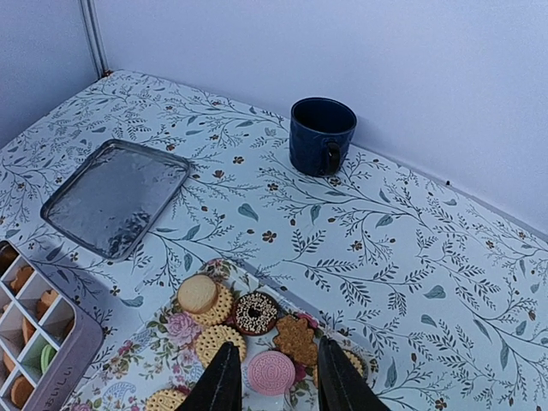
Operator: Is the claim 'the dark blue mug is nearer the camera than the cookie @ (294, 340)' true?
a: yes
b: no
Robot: b
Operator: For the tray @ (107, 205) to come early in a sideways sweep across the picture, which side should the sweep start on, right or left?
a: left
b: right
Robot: a
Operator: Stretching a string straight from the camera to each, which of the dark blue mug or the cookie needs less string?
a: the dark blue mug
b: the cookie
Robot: b
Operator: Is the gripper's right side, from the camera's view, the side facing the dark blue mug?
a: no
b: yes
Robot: b
